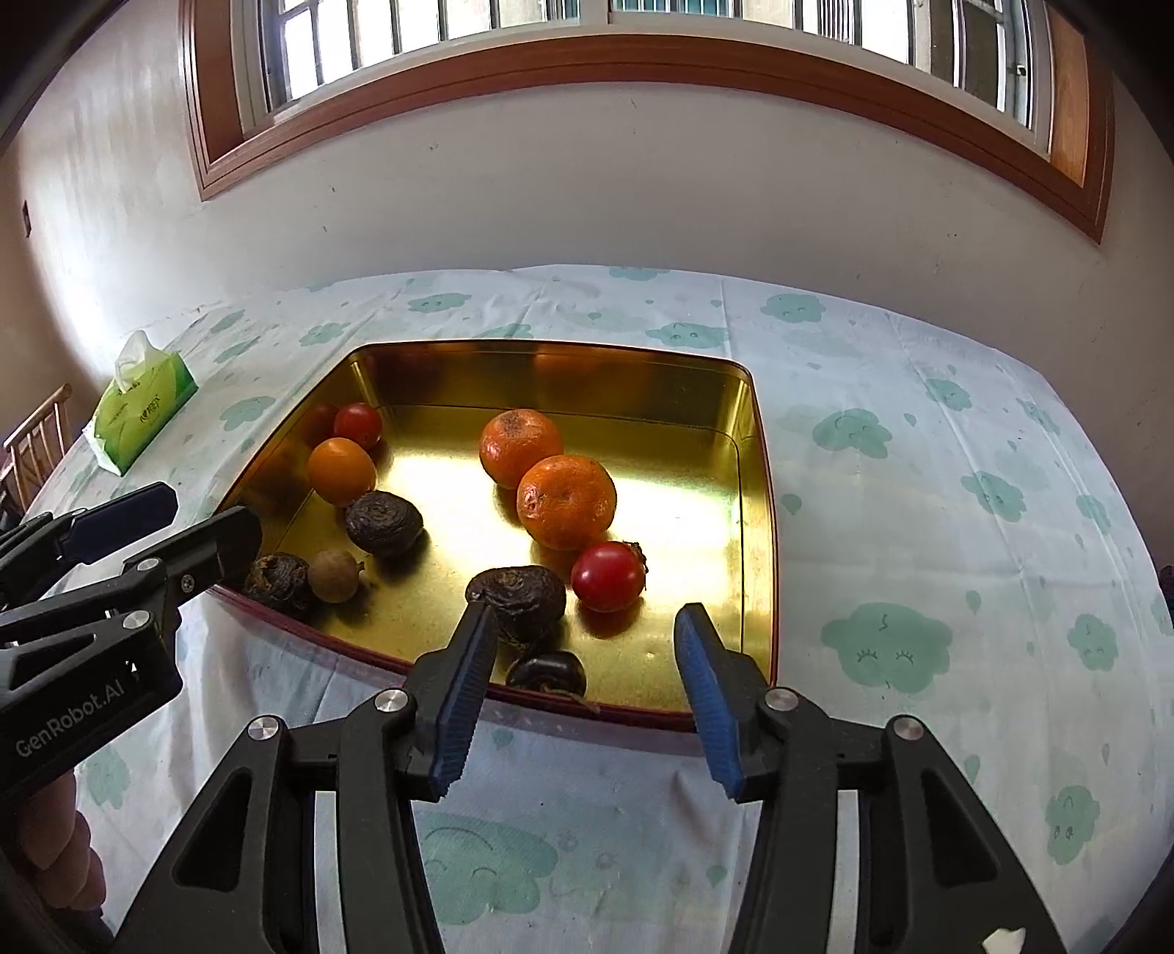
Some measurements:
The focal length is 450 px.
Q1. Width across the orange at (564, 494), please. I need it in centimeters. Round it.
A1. 4 cm.

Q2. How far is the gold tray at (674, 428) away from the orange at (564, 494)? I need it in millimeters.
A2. 101 mm.

